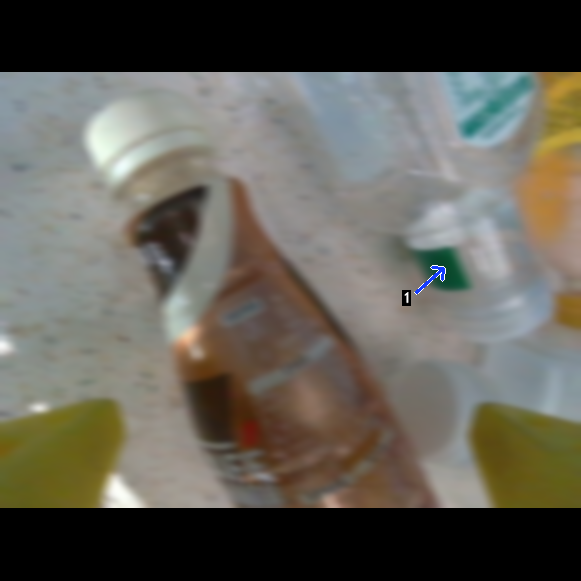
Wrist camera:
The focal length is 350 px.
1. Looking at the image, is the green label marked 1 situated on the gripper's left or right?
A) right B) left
A) right
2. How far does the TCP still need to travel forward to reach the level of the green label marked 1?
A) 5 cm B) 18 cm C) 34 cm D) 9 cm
A) 5 cm
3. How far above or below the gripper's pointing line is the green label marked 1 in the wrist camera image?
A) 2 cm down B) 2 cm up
B) 2 cm up
